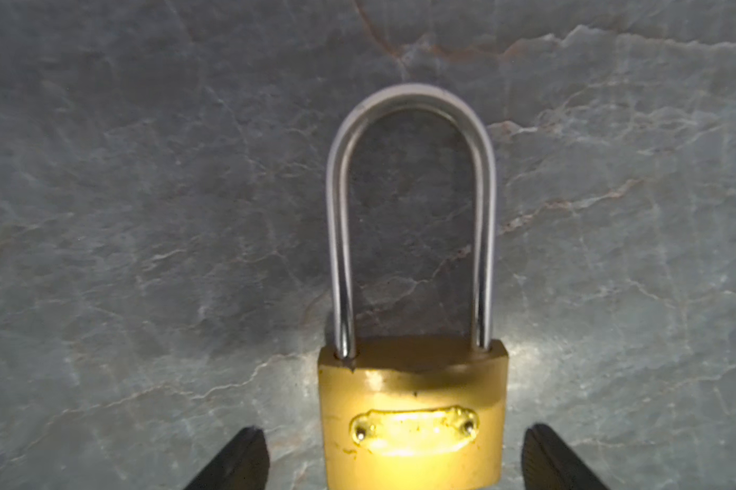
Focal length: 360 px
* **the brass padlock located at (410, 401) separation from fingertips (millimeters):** 15
